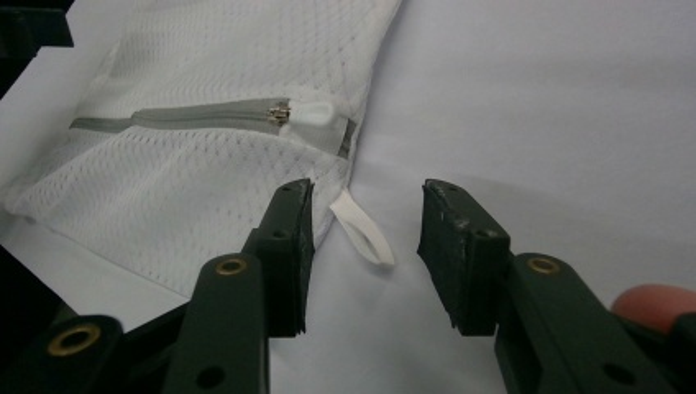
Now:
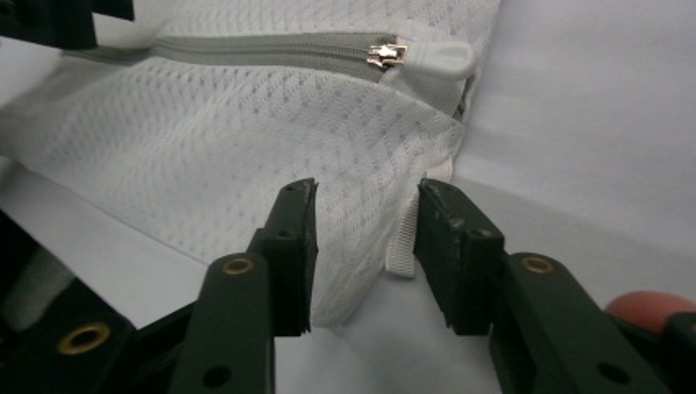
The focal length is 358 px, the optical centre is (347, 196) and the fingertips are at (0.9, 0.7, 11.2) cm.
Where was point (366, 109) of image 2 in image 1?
[272, 155]
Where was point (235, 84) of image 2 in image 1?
[185, 143]
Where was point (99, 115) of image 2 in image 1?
[91, 175]
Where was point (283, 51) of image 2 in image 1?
[214, 117]
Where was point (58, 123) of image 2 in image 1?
[60, 184]
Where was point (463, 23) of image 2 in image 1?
[341, 85]
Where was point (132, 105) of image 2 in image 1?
[114, 165]
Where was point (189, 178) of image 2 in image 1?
[155, 219]
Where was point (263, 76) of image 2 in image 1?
[203, 136]
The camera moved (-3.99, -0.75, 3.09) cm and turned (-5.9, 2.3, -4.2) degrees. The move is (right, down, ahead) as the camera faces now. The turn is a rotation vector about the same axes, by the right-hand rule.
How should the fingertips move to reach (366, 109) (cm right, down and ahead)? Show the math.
Match in image 1: (272, 155)
Lens distortion: small
Without the rotation = (272, 155) rotated by (5.9, -2.3, 4.2) degrees = (260, 110)
Parallax in x = 260 - 366 = -106 px
Pixels from centre = 260 - 347 = -87 px
Depth = (focal length * move right - pixels from centre * move ahead) / parallax = (358 * (-3.99) - (-87) * 3.09) / (-106) = (-1428.42 - (-268.83)) / (-106) = -1159.59 / (-106) = 10.9 cm
Right of the camera = (x - centre x) * depth / focal length = (366 - 347) * 10.9 / 358 = 0.6 cm
Down from the camera = (y - centre y) * depth / focal length = (109 - 196) * 10.9 / 358 = -2.6 cm
Offset = (right, down, depth) - fingertips = (0.6, -2.6, 10.9) - (0.9, 0.7, 11.2) = (-0.3, -3.3, -0.3) cm
Between the fingers? no
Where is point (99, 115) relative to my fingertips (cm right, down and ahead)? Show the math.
Match in image 1: (91, 175)
Lens distortion: small
Without the rotation = (91, 175) rotated by (5.9, -2.3, 4.2) degrees = (68, 116)
Parallax in x = 68 - 99 = -31 px
Pixels from centre = 68 - 347 = -279 px
Depth = (focal length * move right - pixels from centre * move ahead) / parallax = (358 * (-3.99) - (-279) * 3.09) / (-31) = (-1428.42 - (-862.11)) / (-31) = -566.31 / (-31) = 18.3 cm
Right of the camera = (x - centre x) * depth / focal length = (99 - 347) * 18.3 / 358 = -12.7 cm
Down from the camera = (y - centre y) * depth / focal length = (115 - 196) * 18.3 / 358 = -4.1 cm
Offset = (right, down, depth) - fingertips = (-12.7, -4.1, 18.3) - (0.9, 0.7, 11.2) = (-13.6, -4.8, 7.1) cm
Between the fingers? no
